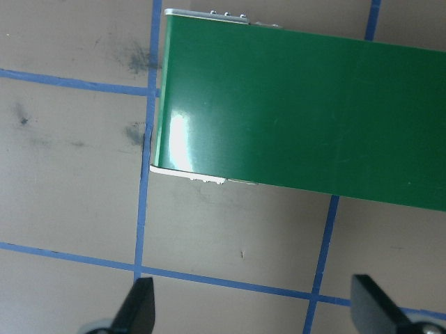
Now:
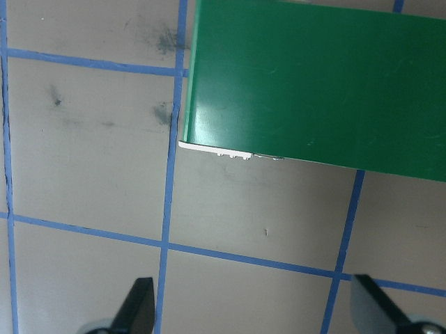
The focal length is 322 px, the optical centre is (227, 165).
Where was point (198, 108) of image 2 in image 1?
[171, 132]
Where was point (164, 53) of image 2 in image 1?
[136, 72]
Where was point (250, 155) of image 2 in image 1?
[223, 180]
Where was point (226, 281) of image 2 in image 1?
[202, 305]
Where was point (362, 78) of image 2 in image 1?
[335, 104]
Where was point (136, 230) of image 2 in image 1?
[108, 254]
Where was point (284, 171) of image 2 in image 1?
[260, 193]
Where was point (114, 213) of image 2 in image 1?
[85, 236]
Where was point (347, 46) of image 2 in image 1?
[320, 72]
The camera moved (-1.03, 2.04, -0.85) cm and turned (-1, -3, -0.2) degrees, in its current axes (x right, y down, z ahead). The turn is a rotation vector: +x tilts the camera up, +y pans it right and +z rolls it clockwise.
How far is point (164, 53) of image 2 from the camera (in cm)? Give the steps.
In image 1: (136, 72)
Lens distortion: small
With the camera's turn undone = (136, 72) rotated by (1, 3, 0.2) degrees = (154, 67)
Shift in y = 67 - 53 = 14 px
Pixels from centre = 67 - 165 = -98 px
Depth = (focal length * move down - pixels from centre * move ahead) / shift = (322 * 2.04 - (-98) * (-0.85)) / 14 = (656.88 - 83.3) / 14 = 573.58 / 14 = 41.0 cm
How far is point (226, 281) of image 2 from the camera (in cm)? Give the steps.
In image 1: (202, 305)
Lens distortion: small
With the camera's turn undone = (202, 305) rotated by (1, 3, 0.2) degrees = (219, 298)
Shift in y = 298 - 281 = 17 px
Pixels from centre = 298 - 165 = 133 px
Depth = (focal length * move down - pixels from centre * move ahead) / shift = (322 * 2.04 - 133 * (-0.85)) / 17 = (656.88 - (-113.05)) / 17 = 769.93 / 17 = 45.3 cm
